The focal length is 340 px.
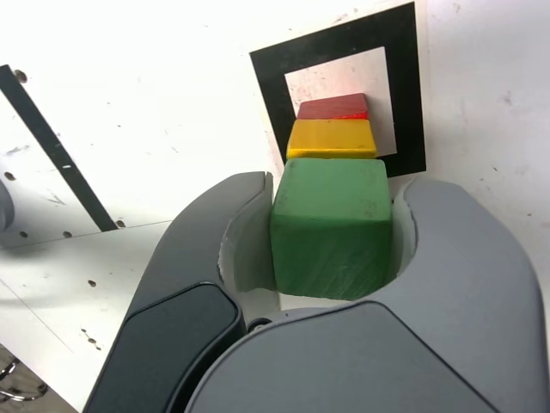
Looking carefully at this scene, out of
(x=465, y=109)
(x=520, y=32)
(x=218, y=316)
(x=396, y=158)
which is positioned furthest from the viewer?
(x=396, y=158)

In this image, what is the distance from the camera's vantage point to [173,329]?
66mm

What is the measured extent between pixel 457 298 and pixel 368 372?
0.023m

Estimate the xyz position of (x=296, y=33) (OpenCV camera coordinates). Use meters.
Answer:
(0.015, -0.103, 0.199)

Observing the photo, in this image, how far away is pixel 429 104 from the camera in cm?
21.0

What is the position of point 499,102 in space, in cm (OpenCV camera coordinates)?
(13.9, -6.4, 20.3)

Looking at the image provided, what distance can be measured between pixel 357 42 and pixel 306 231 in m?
0.143

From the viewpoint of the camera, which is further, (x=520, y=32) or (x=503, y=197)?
(x=503, y=197)

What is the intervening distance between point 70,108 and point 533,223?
13.94 inches

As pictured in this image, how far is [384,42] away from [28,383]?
279.4 centimetres

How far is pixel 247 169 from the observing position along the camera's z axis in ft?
0.839

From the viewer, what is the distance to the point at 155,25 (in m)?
0.208

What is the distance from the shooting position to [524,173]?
8.87 inches

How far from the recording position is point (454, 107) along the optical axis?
0.685 ft

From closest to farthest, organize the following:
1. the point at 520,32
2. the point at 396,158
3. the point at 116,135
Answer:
the point at 520,32, the point at 396,158, the point at 116,135

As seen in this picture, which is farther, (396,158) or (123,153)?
(123,153)

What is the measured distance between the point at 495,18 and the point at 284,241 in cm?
17.7

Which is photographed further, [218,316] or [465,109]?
[465,109]

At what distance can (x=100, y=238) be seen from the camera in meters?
0.321

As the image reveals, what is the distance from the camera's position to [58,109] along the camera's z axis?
9.85 inches

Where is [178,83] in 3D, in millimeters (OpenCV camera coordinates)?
(-64, -84, 226)

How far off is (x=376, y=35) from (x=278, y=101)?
70mm

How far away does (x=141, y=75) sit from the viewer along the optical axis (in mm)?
227
